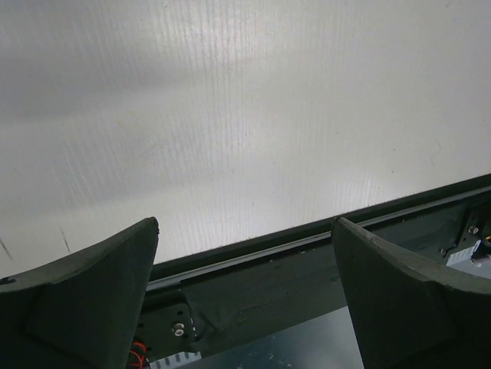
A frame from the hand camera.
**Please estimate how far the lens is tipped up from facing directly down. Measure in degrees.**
34

